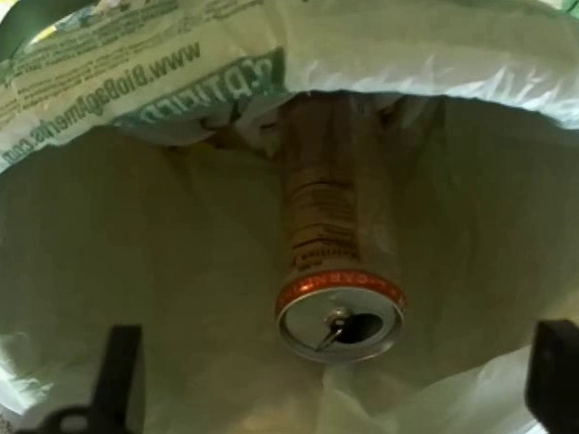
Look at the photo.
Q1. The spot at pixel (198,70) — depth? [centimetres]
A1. ~21.8 cm

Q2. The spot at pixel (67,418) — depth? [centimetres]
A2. ~11.0 cm

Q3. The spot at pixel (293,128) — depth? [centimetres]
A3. ~37.2 cm

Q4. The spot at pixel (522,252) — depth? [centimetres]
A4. ~32.8 cm

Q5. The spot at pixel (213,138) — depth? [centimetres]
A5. ~42.3 cm

